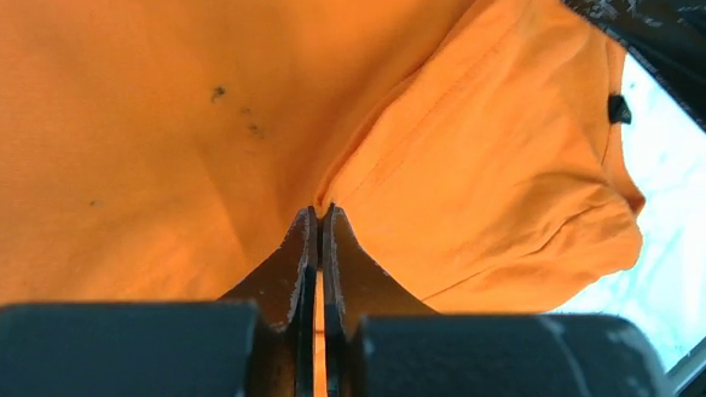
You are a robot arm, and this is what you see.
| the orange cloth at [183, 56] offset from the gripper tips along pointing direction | 48 millimeters |
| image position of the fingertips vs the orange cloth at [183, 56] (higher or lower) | lower |
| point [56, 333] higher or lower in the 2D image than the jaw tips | lower |
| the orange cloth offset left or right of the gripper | left by 46 millimeters |
